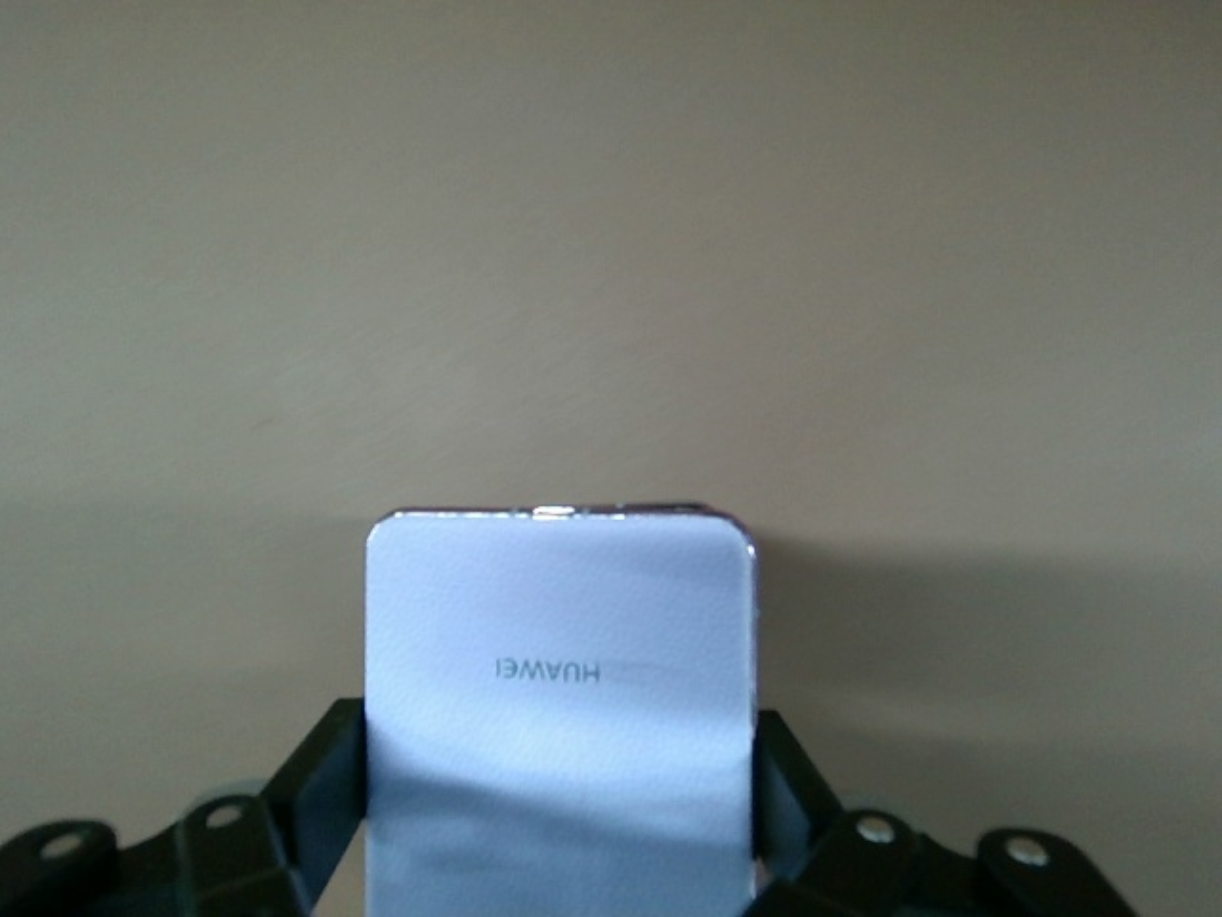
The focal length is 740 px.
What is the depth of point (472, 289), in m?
0.195
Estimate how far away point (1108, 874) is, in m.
0.178
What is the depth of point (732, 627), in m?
0.128
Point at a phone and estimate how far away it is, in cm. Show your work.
Location: (562, 650)
Endpoints: (365, 710), (755, 710)
Size in the image = 755 − 365 = 390 px
Real size ≈ 7.1 cm
Depth = focal length × real size / size in the image = 740 × 7.1 / 390 = 13.5 cm
